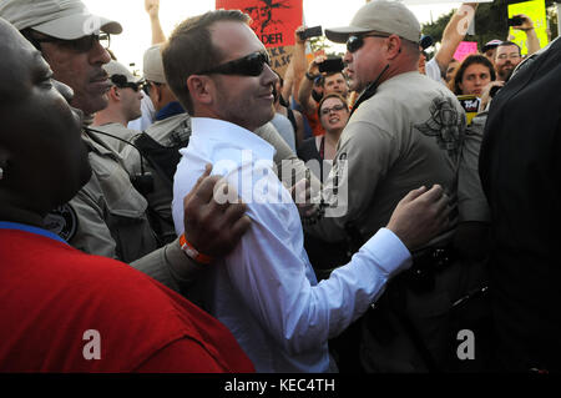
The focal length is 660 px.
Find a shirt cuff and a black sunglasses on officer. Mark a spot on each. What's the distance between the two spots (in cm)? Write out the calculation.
Shirt cuff: pixel (388, 252), depth ≈ 119.1 cm
Black sunglasses on officer: pixel (69, 44), depth ≈ 132.3 cm
Gap across the image ≈ 74.5 cm
Depth gap = 132.3 − 119.1 = 13.2 cm
Distance = √(gap across the image² + depth gap²) = √(74.5² + 13.2²) = 75.7 cm
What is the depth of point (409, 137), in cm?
155.5
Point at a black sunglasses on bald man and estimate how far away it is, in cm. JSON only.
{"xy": [242, 65], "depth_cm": 131.3}
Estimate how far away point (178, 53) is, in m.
1.34
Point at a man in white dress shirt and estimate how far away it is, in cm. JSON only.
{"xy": [274, 235], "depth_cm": 110.2}
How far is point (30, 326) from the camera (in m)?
0.76
